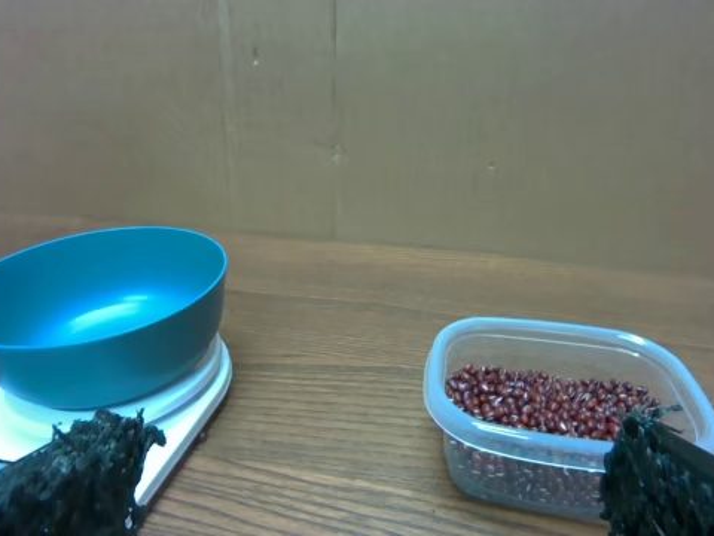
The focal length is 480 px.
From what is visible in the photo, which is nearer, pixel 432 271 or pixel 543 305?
pixel 543 305

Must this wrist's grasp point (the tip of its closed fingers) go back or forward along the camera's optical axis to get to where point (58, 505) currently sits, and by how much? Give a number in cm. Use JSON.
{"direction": "back", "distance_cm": 2.1}

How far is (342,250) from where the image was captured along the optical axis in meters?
0.624

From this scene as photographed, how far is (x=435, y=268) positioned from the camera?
57.5 centimetres

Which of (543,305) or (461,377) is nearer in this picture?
(461,377)

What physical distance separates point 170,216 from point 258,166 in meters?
0.161

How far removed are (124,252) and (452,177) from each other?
0.371 meters

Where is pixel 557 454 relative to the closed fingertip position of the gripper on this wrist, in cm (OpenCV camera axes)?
(9.6, 6.0, 14.2)

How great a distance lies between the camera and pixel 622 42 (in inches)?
19.24

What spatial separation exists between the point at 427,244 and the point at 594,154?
22.5cm

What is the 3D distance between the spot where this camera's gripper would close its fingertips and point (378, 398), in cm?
28.6

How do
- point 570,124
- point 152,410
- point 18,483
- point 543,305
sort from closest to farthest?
1. point 18,483
2. point 152,410
3. point 543,305
4. point 570,124

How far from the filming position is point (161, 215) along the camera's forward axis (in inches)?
27.60

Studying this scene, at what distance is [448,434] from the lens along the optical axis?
0.901 feet

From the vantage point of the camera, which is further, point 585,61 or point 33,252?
point 585,61

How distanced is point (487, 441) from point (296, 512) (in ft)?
0.402

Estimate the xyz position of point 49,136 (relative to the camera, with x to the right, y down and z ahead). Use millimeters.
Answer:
(-427, -184, 688)

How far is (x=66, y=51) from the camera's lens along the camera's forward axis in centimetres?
63.3

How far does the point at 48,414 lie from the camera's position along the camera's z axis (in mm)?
301

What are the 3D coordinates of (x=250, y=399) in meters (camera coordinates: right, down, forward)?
(-0.080, 0.100, 0.372)

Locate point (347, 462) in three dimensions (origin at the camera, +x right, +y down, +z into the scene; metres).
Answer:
(-0.006, 0.128, 0.319)

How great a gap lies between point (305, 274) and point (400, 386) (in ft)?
0.714

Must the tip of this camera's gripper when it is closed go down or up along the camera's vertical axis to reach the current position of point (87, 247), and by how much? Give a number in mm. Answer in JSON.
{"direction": "up", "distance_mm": 50}

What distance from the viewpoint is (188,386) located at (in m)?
0.328

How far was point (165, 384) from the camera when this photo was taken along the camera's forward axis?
1.040 feet

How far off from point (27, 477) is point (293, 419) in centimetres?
29.8

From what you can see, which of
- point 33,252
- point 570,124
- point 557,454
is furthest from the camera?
point 570,124
